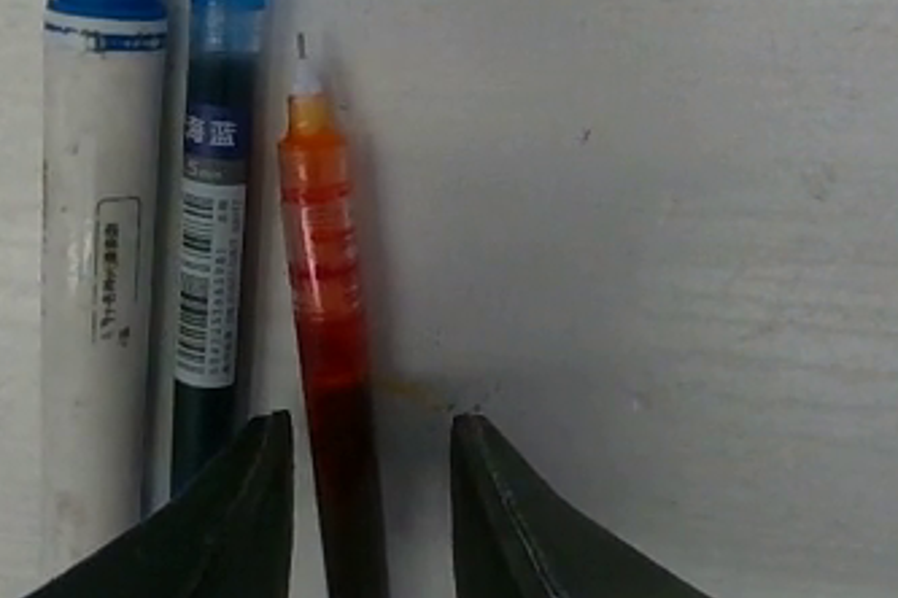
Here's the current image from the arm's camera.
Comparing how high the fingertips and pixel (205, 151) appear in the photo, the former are lower.
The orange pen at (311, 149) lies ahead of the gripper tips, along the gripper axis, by 0.7 in.
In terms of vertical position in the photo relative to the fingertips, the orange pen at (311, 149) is further up.
